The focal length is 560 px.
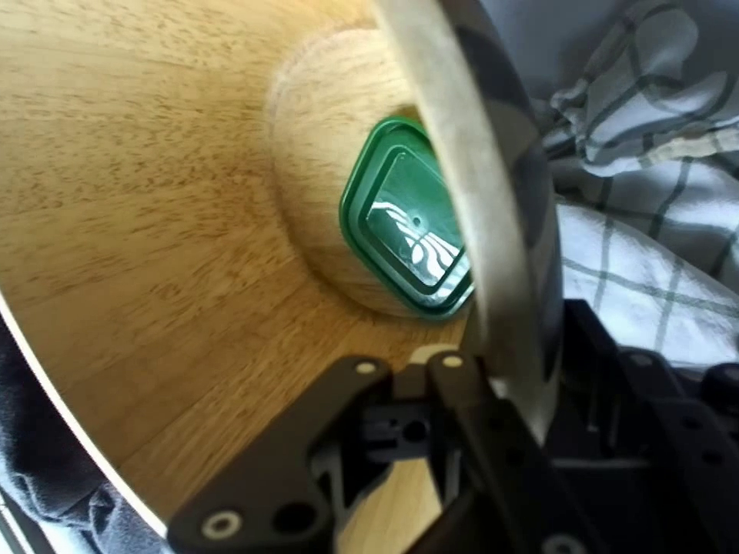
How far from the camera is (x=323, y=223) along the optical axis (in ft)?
0.960

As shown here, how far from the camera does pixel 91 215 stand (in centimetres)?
24.6

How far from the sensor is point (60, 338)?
0.229 m

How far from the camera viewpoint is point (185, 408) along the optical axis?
237mm

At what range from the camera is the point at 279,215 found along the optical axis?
0.304m

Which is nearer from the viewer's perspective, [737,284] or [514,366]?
[514,366]

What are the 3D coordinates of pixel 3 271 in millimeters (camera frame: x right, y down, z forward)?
(-135, -2, 223)

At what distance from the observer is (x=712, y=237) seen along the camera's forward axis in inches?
10.67

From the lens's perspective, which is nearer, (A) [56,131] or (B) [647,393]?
(B) [647,393]

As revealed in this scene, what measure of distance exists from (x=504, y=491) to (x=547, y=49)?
0.289 m

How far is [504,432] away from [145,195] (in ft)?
0.710

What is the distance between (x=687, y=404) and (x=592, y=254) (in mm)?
210

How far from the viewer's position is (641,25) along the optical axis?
0.856 feet

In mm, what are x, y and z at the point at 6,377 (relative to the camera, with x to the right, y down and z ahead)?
(-275, 77, 459)

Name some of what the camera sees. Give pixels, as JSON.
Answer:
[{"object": "green lid-like container", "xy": [410, 224]}]

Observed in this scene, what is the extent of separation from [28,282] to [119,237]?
0.128 feet

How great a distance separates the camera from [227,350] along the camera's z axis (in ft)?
0.847
